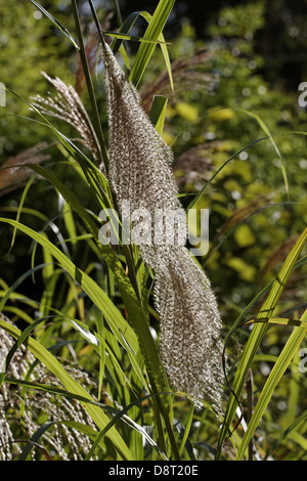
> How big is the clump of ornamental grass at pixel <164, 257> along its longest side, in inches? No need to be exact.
11 inches.
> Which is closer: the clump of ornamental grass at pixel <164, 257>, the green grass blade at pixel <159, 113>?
The clump of ornamental grass.
